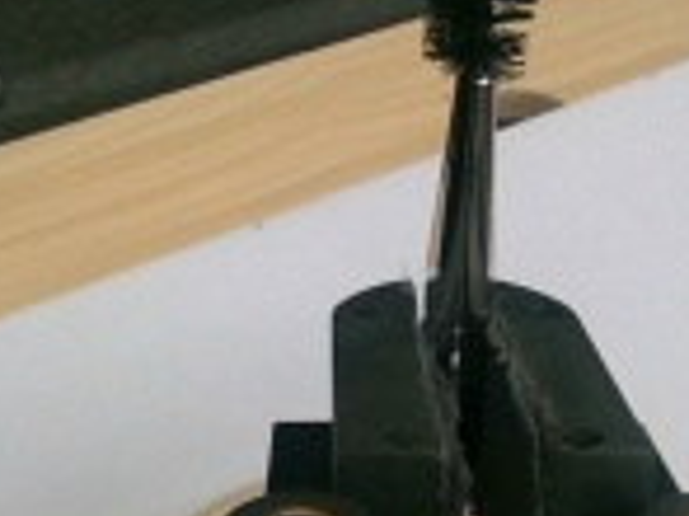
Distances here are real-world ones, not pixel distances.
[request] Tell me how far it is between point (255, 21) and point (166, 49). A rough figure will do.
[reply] Estimated: 15 centimetres.
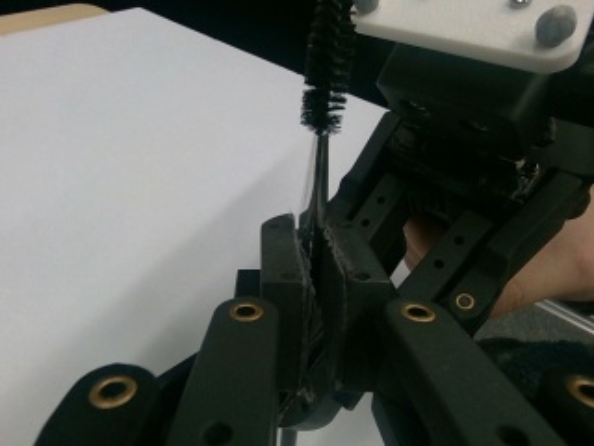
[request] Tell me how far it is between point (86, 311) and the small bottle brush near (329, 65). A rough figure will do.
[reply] Estimated: 18 centimetres.
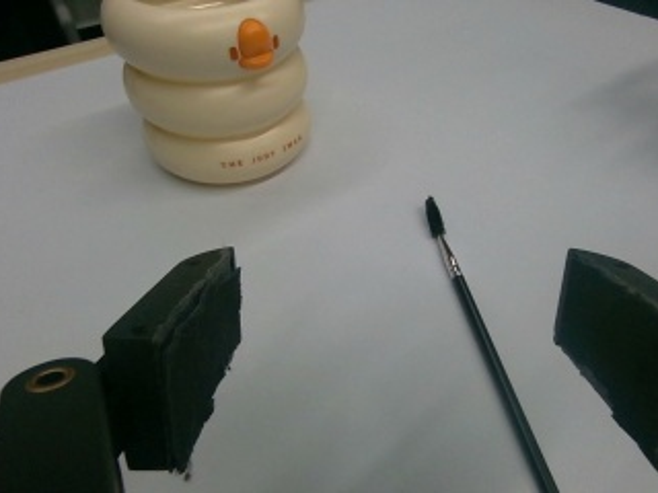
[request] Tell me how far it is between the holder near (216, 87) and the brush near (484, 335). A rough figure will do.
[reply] Estimated: 18 centimetres.
